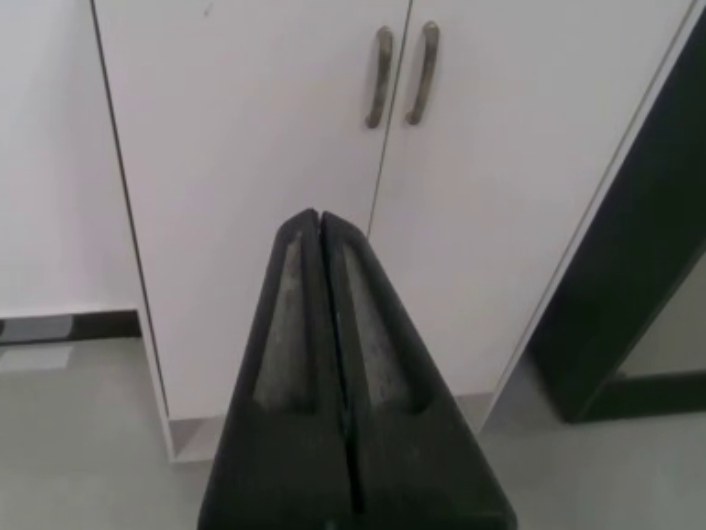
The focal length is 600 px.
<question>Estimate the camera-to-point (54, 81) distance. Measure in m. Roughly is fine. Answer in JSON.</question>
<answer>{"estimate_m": 0.74}</answer>
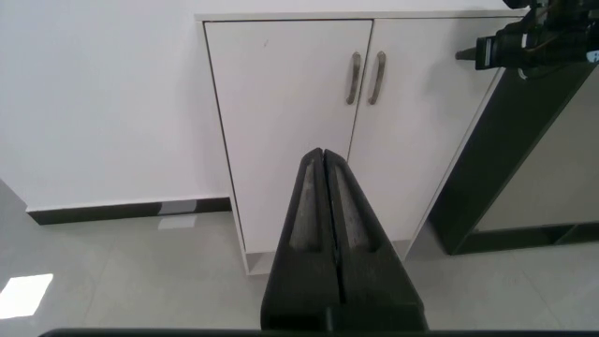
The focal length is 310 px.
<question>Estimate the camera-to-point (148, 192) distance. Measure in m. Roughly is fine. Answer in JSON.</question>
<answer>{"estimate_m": 1.03}</answer>
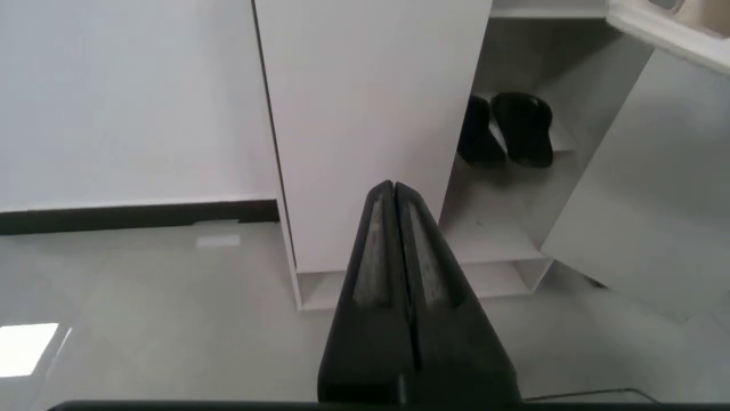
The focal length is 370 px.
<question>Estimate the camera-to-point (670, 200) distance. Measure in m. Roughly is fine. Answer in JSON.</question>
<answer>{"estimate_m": 0.60}</answer>
